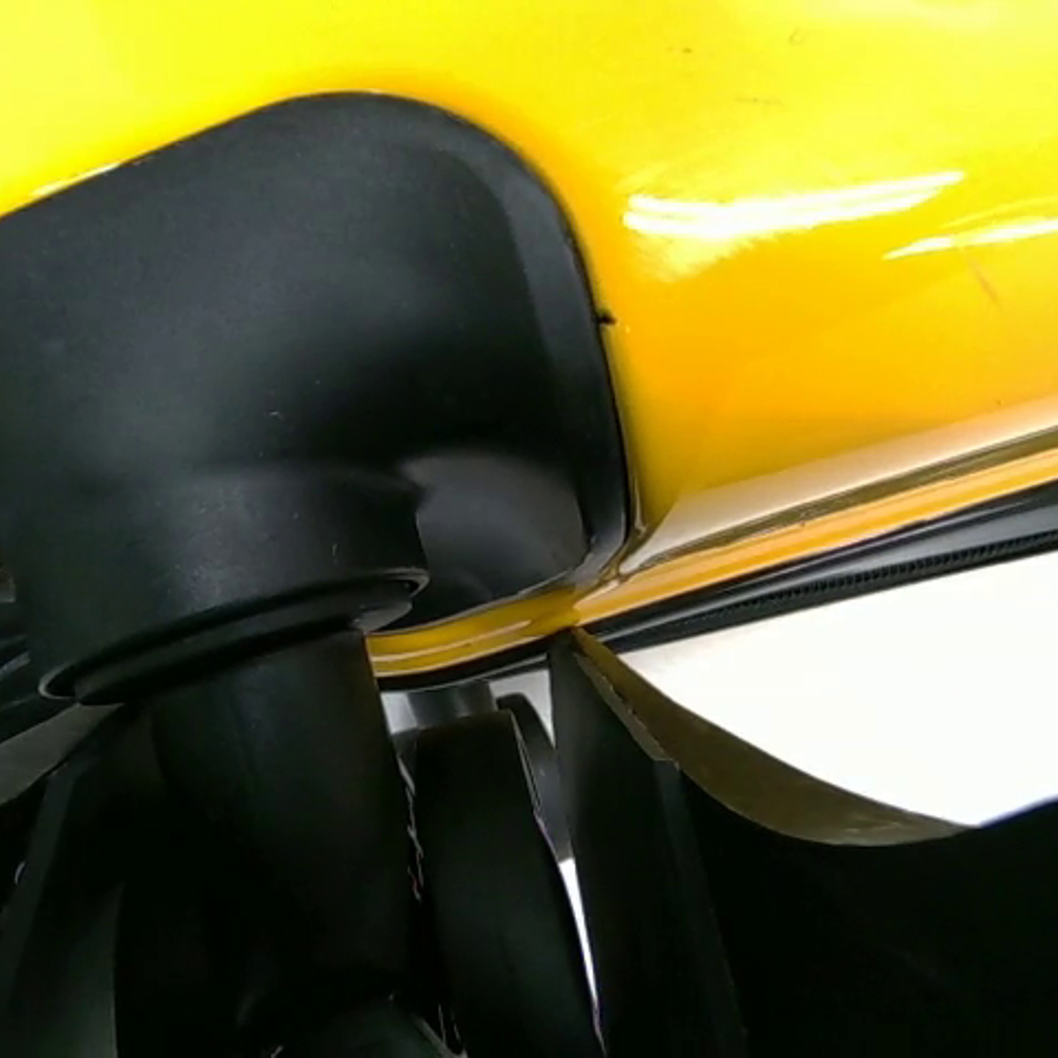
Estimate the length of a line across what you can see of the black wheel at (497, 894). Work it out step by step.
Actual size: about 1.6 cm
Edge pixels: (431, 908), (560, 881)
Apparent size = sqrt((560 - 431)^2 + (908 - 881)^2) = 132 px
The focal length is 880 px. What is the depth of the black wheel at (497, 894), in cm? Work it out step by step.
Distance from the camera = focal length * actual size / apparent size = 880 * 1.6 / 132 = 10.7 cm
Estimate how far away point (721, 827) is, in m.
0.067
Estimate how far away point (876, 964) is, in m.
0.048
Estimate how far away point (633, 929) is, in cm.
8.9
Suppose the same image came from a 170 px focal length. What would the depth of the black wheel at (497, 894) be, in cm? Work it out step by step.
Distance from the camera = focal length * actual size / apparent size = 170 * 1.6 / 132 = 2.1 cm
